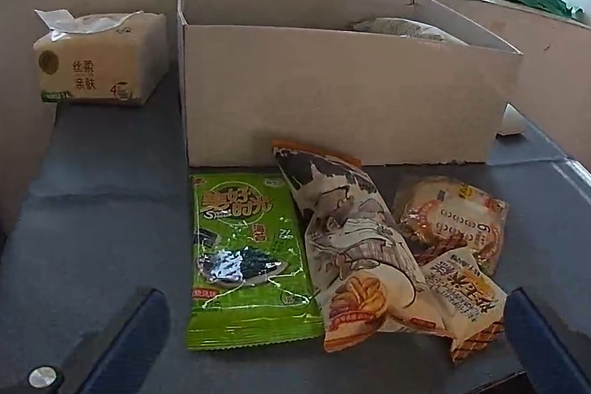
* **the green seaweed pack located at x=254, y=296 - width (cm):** 7
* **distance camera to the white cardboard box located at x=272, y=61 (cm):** 28
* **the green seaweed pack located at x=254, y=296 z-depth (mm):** 213
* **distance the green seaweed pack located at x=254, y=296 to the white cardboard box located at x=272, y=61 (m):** 0.16
